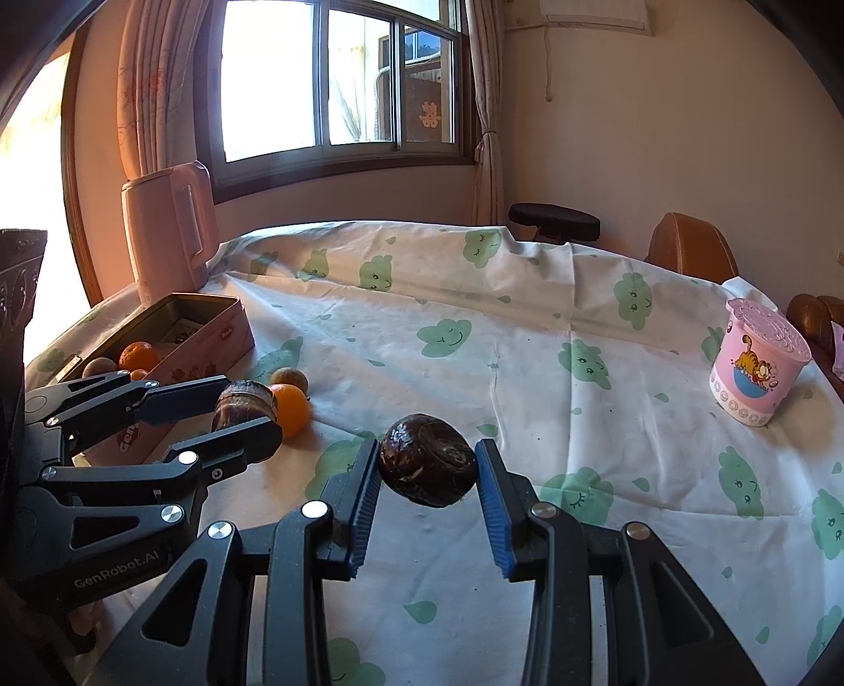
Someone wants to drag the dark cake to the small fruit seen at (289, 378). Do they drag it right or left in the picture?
left
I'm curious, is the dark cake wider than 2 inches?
no
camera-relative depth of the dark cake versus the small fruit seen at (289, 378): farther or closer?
closer
